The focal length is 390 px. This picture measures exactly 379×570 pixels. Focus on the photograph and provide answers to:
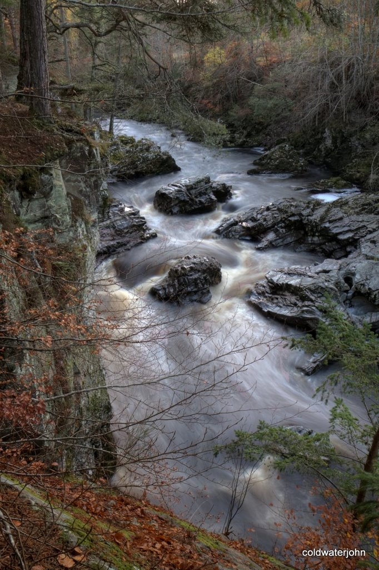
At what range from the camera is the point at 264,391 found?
9.02 m

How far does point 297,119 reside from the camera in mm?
20609

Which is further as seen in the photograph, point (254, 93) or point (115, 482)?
point (254, 93)

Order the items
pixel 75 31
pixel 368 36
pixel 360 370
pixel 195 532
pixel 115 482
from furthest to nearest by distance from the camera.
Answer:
pixel 75 31, pixel 368 36, pixel 115 482, pixel 360 370, pixel 195 532

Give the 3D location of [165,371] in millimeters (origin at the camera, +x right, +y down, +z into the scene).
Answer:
(-540, 1919, 8750)

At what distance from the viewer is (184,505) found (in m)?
6.73

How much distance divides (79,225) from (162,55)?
13.7 m

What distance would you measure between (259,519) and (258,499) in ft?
1.10

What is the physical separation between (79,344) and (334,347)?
3.58m

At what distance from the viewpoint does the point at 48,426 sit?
4.66 metres

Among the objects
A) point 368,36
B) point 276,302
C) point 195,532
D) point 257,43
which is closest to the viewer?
point 195,532

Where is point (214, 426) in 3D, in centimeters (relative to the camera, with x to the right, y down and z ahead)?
(51, 294, 815)

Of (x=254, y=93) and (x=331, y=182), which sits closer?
(x=331, y=182)

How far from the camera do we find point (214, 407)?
336 inches

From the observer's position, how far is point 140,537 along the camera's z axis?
3.69m

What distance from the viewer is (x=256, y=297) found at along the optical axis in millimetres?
11188

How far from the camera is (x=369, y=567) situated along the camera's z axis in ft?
13.6

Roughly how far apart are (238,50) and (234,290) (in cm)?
1847

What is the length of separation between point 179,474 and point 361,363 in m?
3.92

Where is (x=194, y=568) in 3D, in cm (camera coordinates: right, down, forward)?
(4, 243, 336)

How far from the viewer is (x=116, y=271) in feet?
39.2

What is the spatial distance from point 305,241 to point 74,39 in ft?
64.8
